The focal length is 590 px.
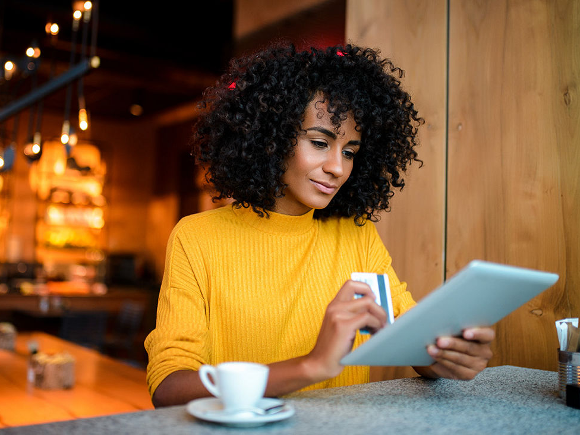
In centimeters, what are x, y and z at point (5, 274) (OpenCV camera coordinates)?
(-441, 89, 900)

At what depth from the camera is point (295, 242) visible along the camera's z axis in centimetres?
169

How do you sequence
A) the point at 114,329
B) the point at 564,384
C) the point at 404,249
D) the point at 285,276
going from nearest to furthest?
the point at 564,384
the point at 285,276
the point at 404,249
the point at 114,329

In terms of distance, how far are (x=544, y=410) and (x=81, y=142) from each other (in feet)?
34.1

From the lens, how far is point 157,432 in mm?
856

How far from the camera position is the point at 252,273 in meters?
1.58

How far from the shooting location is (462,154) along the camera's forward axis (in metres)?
2.16

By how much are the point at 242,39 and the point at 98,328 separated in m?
3.55

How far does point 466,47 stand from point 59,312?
5.59 meters

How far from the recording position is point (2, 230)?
32.7 feet

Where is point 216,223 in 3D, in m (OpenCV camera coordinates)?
(-0.20, 0.02, 1.62)

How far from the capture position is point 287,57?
5.45 feet

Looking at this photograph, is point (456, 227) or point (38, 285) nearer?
point (456, 227)

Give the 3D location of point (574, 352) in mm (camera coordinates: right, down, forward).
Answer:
(600, 286, 1262)

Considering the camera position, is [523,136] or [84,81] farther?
[84,81]

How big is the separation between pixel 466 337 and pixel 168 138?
10.3 meters

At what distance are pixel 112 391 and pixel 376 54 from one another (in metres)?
2.13

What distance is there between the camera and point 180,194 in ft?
34.7

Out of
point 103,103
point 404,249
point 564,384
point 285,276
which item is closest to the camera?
point 564,384

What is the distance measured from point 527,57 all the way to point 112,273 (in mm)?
9622

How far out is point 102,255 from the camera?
10.7 metres

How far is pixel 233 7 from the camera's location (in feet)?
20.7

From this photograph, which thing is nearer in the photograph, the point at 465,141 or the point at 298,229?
the point at 298,229
